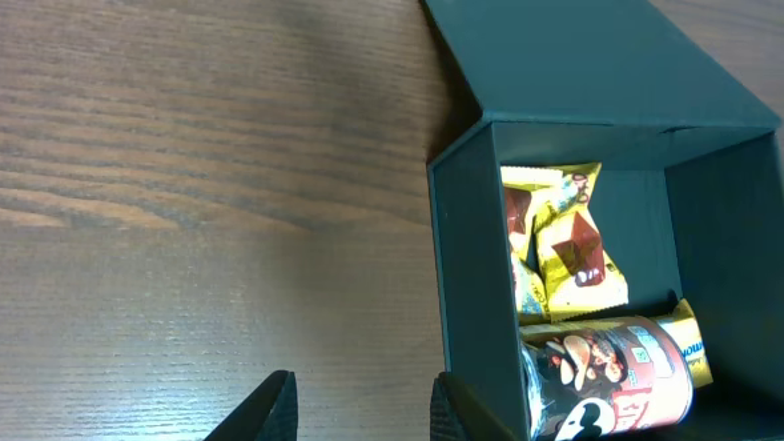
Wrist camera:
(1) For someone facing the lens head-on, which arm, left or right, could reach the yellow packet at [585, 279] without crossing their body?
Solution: left
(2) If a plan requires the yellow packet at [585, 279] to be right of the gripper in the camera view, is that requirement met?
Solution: yes
